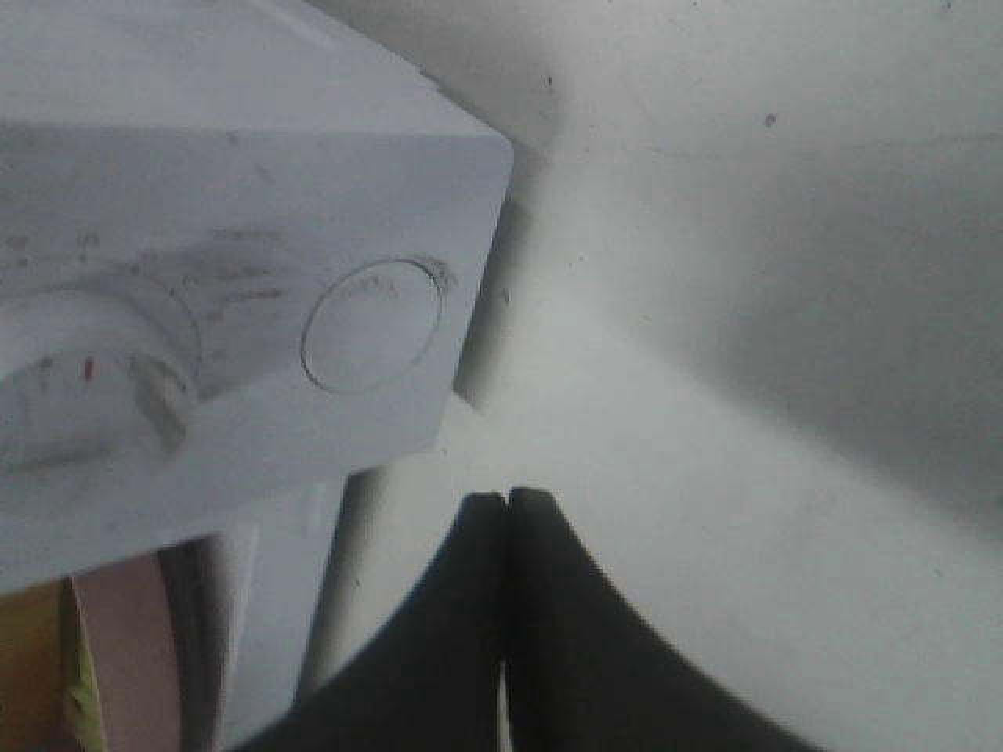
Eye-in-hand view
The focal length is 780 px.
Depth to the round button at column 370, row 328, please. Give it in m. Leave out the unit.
0.174
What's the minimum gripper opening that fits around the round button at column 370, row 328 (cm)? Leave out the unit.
3.4
